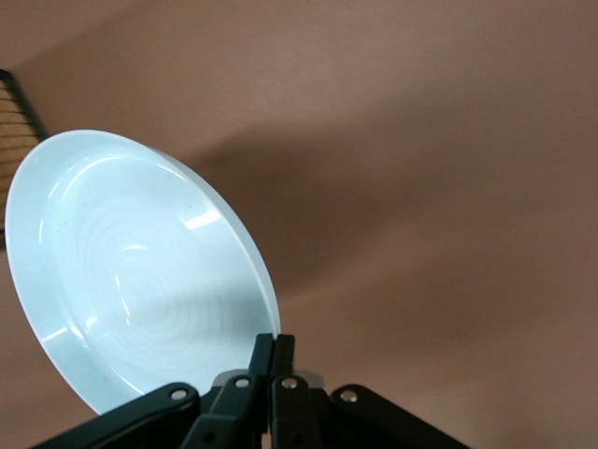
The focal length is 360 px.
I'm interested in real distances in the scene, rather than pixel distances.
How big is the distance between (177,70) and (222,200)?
0.280 m

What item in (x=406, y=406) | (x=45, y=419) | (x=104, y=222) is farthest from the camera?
(x=45, y=419)

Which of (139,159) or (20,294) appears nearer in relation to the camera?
(139,159)

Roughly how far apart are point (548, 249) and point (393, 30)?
28.6cm

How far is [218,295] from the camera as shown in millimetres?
183

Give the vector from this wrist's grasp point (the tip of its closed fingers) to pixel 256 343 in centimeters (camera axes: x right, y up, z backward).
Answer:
(-0.8, 1.1, 1.5)

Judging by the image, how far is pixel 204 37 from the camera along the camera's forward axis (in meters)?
0.360

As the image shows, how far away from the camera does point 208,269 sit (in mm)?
181

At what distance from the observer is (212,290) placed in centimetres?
18.4

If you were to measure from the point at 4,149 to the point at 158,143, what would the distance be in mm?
145

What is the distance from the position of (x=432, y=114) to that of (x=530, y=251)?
190 mm

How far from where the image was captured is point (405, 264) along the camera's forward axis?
0.418 meters

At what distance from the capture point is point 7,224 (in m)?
0.194

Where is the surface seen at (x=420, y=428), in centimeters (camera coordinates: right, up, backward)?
(3.2, -5.4, -9.6)

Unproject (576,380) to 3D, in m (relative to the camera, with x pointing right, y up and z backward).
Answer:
(0.343, -0.192, -0.446)

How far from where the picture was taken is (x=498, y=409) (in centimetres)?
47.2

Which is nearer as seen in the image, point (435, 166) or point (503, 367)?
point (435, 166)

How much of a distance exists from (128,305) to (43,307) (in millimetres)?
54

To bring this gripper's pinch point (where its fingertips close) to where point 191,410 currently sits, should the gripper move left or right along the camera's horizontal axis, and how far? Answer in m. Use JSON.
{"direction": "left", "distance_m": 0.022}

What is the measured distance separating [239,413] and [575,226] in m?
0.425

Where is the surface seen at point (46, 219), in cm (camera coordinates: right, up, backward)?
(-14.3, 0.4, -20.1)

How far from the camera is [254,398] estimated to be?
0.111m

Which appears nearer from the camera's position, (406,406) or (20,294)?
(20,294)

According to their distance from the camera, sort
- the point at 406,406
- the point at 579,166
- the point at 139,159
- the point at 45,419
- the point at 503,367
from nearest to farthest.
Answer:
the point at 139,159 → the point at 579,166 → the point at 503,367 → the point at 406,406 → the point at 45,419

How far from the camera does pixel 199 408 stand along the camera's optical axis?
111 mm

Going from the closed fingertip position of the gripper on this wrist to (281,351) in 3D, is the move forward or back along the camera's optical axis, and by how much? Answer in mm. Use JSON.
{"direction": "back", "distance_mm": 22}

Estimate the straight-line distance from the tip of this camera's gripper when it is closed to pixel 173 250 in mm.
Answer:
76
